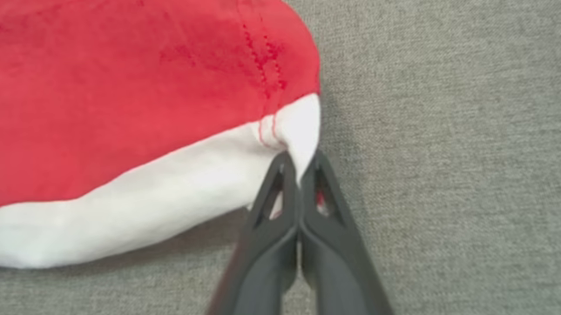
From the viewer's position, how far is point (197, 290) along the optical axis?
13.0 centimetres

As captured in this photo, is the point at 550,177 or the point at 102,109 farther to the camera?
the point at 102,109

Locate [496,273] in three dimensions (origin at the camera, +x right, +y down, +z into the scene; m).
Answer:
(0.057, 0.031, 0.114)

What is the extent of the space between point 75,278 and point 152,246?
26 mm

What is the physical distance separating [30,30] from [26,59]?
13mm

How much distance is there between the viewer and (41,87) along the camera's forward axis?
0.578 ft

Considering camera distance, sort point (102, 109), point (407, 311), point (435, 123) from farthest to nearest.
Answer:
point (102, 109)
point (435, 123)
point (407, 311)

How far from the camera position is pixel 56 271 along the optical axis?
0.475 feet

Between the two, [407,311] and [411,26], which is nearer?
[407,311]

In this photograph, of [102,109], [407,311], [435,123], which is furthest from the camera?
[102,109]

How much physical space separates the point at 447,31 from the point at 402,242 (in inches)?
3.06

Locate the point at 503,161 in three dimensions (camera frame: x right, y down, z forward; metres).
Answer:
(0.066, 0.001, 0.126)

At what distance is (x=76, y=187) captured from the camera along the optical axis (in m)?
0.154

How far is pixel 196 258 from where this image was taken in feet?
0.449

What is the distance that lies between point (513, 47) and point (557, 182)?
4.9 cm

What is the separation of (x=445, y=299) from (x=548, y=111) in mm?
65

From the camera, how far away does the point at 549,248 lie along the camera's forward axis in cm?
11.3

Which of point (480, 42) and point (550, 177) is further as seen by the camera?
point (480, 42)

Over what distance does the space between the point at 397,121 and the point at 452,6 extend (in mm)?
52

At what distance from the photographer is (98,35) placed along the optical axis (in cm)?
17.0

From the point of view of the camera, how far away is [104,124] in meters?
0.162

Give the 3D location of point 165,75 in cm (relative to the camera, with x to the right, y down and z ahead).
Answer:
(-4.3, -3.1, 15.9)

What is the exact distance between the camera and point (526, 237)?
0.116 meters
